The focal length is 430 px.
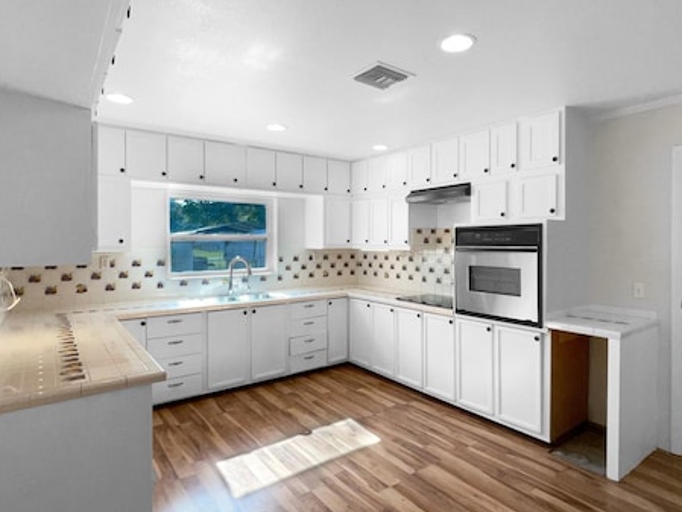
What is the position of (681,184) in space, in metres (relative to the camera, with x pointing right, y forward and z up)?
(2.23, 2.69, 0.46)

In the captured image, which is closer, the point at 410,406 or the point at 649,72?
the point at 649,72

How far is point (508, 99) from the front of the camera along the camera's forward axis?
281 centimetres

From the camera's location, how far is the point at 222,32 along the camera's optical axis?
2029mm

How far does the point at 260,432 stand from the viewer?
3.18 m

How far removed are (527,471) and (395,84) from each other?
8.12 ft

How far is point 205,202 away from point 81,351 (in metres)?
2.48

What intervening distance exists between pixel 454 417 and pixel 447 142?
2.34 metres

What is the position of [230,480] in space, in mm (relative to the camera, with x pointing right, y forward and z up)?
(-646, 2537, -1332)

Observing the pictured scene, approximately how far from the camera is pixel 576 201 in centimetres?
303

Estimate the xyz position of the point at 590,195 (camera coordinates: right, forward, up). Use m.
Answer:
(1.88, 3.14, 0.45)

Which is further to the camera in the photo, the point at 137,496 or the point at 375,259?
the point at 375,259

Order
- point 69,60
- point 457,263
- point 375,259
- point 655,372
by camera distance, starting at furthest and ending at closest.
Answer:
1. point 375,259
2. point 457,263
3. point 655,372
4. point 69,60

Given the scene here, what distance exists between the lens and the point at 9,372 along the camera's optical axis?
1905mm

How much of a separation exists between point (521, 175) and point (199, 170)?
2806 mm

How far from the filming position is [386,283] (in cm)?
518

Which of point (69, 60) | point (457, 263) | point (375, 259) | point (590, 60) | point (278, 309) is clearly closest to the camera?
point (69, 60)

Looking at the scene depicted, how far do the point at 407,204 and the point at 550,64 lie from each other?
7.06 feet

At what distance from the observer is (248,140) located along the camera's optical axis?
4165mm

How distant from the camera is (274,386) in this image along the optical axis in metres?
4.19

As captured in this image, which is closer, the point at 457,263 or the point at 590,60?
the point at 590,60

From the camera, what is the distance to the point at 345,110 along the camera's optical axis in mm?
3120

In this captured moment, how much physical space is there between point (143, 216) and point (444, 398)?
3179 millimetres
